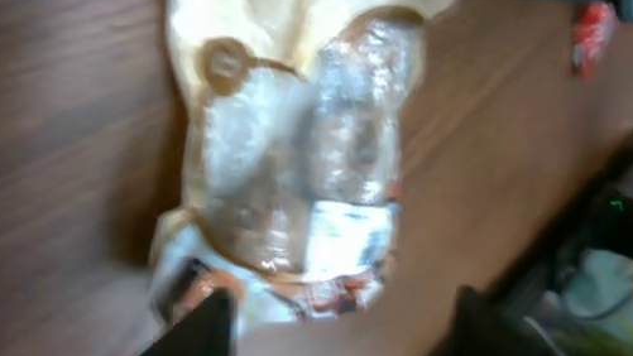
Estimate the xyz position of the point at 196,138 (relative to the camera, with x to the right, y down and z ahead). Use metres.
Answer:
(-0.047, -0.016, 0.164)

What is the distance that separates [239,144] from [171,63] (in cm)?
4.0

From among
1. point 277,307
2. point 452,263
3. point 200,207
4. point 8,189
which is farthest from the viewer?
point 452,263

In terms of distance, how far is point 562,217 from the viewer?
1.366 feet

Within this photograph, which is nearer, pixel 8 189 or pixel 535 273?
pixel 8 189

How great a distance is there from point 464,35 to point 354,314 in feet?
0.633

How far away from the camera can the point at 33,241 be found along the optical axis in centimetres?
15.2

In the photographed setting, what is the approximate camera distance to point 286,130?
17.6 centimetres

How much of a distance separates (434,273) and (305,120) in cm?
19.0

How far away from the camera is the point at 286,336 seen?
24.0 centimetres

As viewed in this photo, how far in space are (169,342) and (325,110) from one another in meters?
0.128

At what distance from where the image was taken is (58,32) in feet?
0.448

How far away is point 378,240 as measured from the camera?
219 millimetres

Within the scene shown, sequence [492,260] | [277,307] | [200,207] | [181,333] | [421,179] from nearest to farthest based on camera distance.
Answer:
[181,333]
[200,207]
[277,307]
[421,179]
[492,260]

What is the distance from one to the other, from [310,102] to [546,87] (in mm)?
251

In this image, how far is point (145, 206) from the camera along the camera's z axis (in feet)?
0.562

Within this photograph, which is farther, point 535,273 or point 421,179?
point 535,273

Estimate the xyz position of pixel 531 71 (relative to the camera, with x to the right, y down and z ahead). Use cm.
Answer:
(16.7, -8.3, 30.8)

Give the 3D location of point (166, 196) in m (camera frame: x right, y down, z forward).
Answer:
(-0.063, 0.008, 0.175)

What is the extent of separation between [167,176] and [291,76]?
0.066 m

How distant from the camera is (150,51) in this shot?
0.154 meters

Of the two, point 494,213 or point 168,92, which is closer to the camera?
point 168,92

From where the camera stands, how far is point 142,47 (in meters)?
0.152
